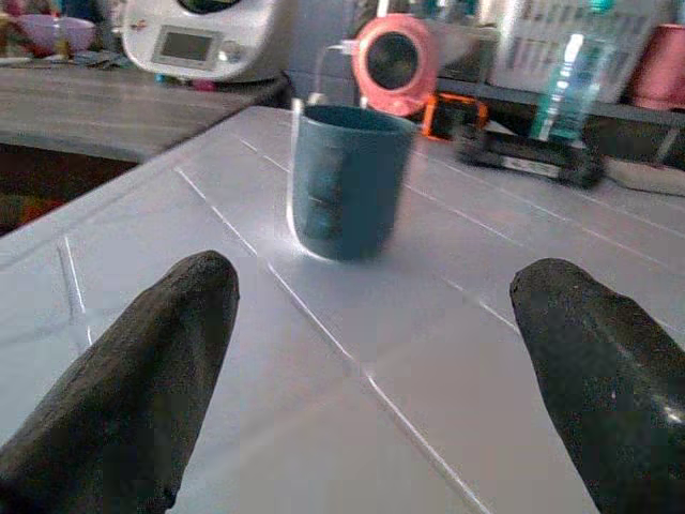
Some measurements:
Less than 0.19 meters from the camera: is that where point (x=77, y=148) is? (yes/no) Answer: no
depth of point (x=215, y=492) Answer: Somewhere near 0.131 meters.
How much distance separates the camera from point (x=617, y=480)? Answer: Approximately 0.065 meters.
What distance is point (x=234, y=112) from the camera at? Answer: 0.655 meters from the camera.
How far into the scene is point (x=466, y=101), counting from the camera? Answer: 0.614 meters, roughly.
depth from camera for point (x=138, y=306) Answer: The depth is 0.070 meters.
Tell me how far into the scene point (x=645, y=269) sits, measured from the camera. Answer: Roughly 0.305 meters.
